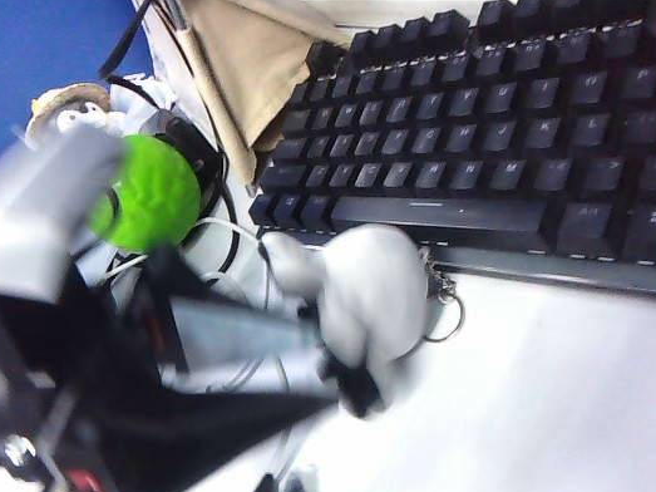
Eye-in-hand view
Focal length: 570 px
**What is the Euclidean distance between the spot at pixel (236,230) and the octopus at (358,300)?
A) 10.5 cm
B) 18.1 cm
C) 31.4 cm**
B

**what is distance between the spot at pixel (408,68) and the spot at pixel (141,438)
A) 13.2 cm
B) 8.0 cm
C) 21.9 cm**
C

**how about the spot at pixel (550,226), is it farther than 30 cm from the camera
A) Yes
B) No**
B

**Could you work out the distance between the spot at pixel (550,226) and the spot at pixel (497,226)?
A) 1.0 cm
B) 2.0 cm
C) 8.2 cm
D) 4.1 cm**
B

**Do you think the spot at pixel (236,230) or the octopus at (358,300) is closer to the camera?
A) the spot at pixel (236,230)
B) the octopus at (358,300)**
B

**Depth to the spot at pixel (497,226), please.
A) 40.9 cm
B) 12.7 cm
C) 73.4 cm
D) 22.8 cm**
D

